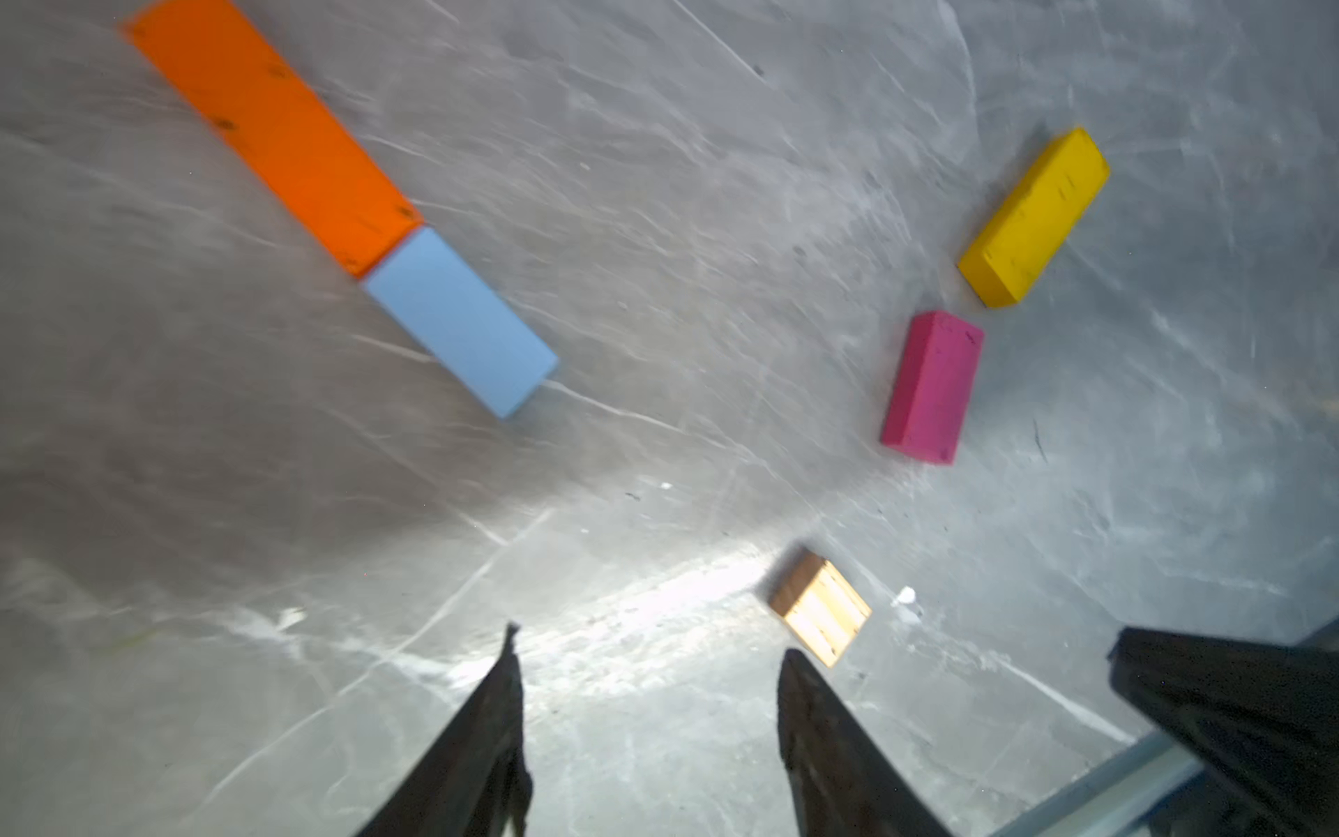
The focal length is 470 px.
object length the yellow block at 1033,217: 9.5 cm
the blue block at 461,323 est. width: 2.8 cm
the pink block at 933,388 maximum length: 6.3 cm
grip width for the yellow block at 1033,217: 3.4 cm
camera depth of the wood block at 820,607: 19.2 cm
